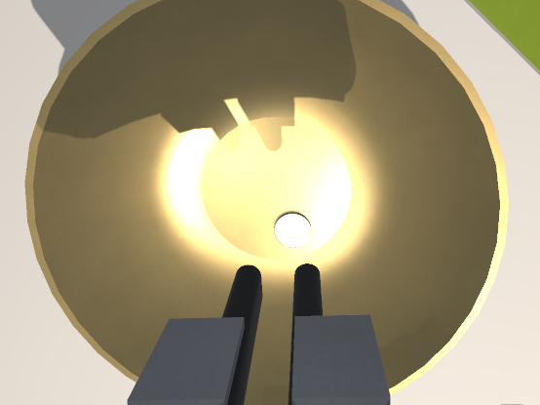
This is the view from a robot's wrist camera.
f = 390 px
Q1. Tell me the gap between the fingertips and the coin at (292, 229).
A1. ~71 mm

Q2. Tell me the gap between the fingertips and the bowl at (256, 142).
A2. ~80 mm

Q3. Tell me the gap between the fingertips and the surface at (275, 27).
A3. ~93 mm

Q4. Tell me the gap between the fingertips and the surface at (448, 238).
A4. ~82 mm

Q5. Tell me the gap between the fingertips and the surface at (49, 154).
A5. ~97 mm

